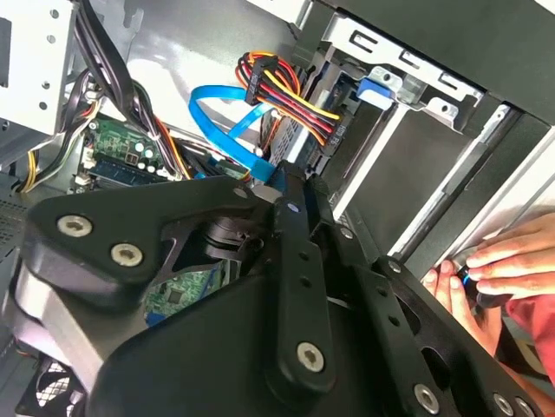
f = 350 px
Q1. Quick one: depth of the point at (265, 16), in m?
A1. The camera is 0.288 m from the point at (265, 16).

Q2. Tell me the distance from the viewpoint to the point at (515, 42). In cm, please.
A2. It's 14.5 cm away.

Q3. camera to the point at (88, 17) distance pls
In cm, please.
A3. Somewhere near 16.8 cm.

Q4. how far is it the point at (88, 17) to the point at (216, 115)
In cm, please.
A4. I'd say 16.3 cm.

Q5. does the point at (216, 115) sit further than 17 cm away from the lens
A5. yes

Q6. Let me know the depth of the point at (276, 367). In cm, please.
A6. Roughly 5.9 cm from the viewpoint.

